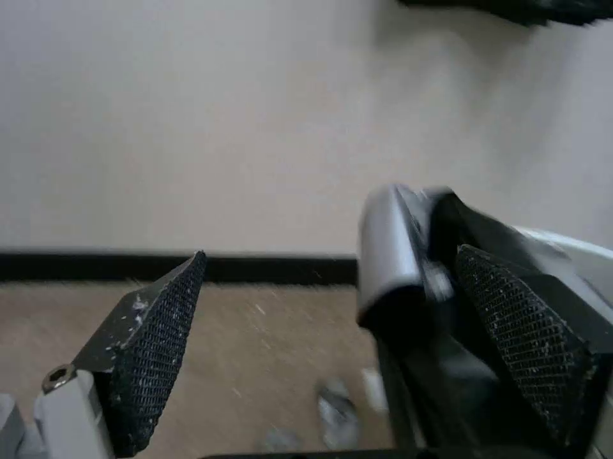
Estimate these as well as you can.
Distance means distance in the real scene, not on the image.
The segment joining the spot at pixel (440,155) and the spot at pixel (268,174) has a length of 30.0 centimetres.
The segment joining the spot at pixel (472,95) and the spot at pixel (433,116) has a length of 6.6 centimetres.
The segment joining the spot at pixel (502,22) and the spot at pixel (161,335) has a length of 55.9 centimetres.
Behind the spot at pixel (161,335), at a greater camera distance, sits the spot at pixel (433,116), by 41.6 centimetres.
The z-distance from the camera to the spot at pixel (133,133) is 47.0 centimetres.
